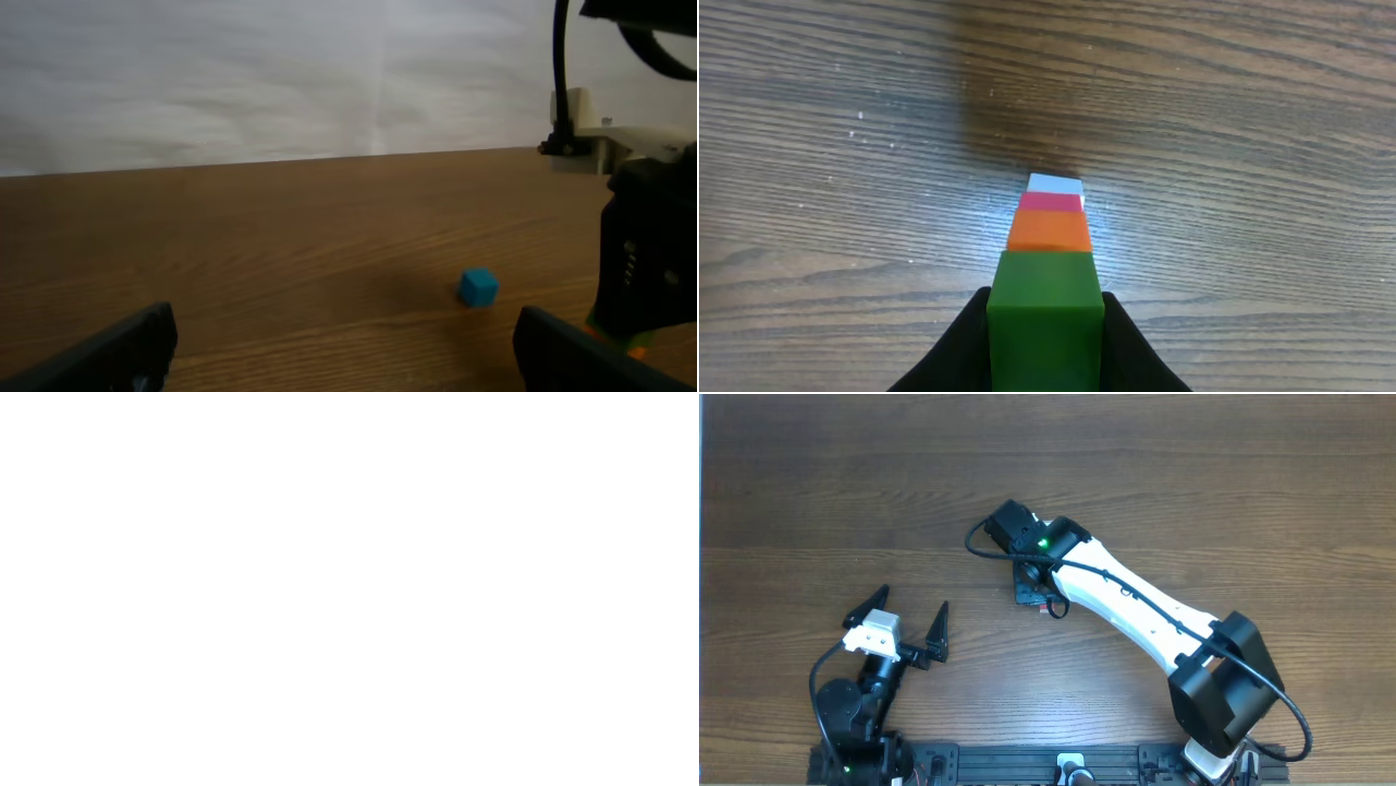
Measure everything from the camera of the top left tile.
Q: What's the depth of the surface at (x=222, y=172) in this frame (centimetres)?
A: About 59.3 cm
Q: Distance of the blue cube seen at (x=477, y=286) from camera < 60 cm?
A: Yes
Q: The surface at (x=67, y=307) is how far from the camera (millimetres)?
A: About 322 mm
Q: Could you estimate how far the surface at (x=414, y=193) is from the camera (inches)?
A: About 22.1 in
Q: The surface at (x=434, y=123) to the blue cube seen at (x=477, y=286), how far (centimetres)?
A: About 42.4 cm
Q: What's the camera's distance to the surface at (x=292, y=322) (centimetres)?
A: About 32.2 cm
